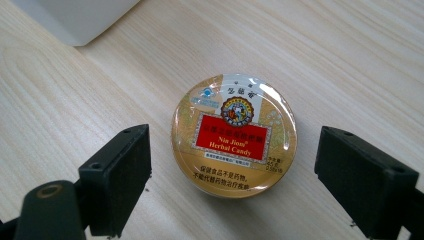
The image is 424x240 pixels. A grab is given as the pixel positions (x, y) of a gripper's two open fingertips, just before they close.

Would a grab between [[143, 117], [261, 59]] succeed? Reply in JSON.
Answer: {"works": false, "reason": "slips"}

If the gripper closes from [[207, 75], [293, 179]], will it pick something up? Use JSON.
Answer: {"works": true}

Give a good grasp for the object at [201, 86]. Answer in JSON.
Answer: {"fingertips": [[167, 109], [298, 167]]}

